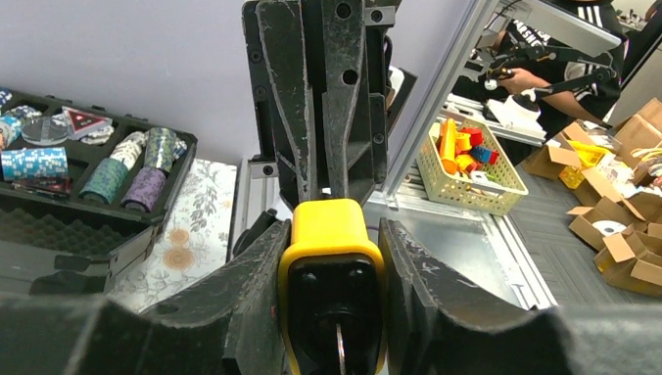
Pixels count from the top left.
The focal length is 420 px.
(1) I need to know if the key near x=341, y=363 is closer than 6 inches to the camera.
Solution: Yes.
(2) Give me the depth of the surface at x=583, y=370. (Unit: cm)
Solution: 3.1 centimeters.
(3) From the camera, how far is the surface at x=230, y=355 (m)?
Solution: 0.065 meters.
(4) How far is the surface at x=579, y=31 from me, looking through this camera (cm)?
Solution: 82.3 centimeters.
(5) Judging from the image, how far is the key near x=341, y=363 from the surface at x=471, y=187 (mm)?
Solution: 827 millimeters.
